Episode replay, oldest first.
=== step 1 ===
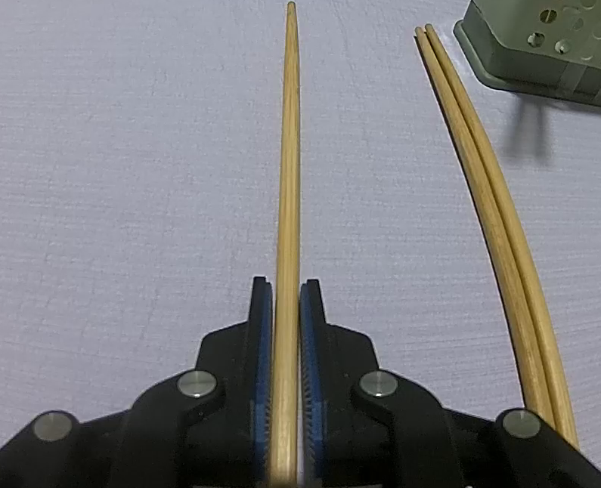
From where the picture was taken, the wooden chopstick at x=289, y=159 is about 15.9 cm away.
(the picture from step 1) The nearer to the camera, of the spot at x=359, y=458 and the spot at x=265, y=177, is the spot at x=359, y=458.
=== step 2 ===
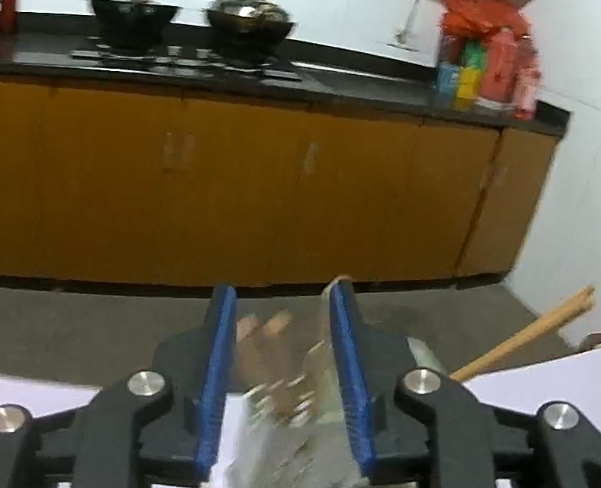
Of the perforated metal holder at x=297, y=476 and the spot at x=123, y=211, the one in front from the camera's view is the perforated metal holder at x=297, y=476.
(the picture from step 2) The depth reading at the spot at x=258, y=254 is 158.1 cm.
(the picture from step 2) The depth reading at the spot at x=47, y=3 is 140.5 cm.
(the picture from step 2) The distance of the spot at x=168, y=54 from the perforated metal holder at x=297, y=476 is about 135.2 cm.
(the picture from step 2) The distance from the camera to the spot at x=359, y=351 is 9.6 cm.
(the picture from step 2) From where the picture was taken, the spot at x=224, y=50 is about 144.8 cm away.
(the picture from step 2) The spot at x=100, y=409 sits 7.4 cm from the camera.
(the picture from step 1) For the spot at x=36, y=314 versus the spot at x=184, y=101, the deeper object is the spot at x=184, y=101.
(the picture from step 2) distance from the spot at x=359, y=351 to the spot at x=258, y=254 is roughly 149.3 cm
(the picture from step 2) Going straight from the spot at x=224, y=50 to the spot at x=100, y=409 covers 154.6 cm.
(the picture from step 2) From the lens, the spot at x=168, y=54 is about 134.3 cm away.
